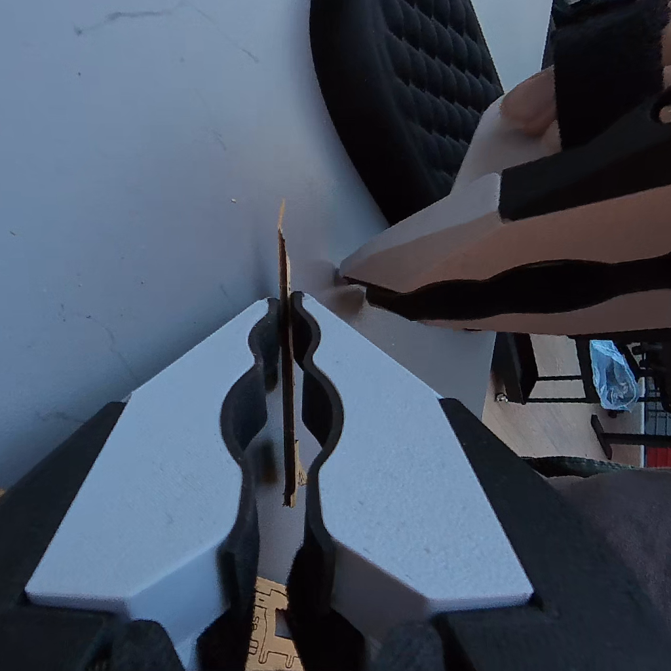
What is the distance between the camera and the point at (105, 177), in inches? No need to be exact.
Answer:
4
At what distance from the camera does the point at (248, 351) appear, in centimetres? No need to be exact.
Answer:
11
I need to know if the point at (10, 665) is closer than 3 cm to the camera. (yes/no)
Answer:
no
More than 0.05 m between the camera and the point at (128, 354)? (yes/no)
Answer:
yes
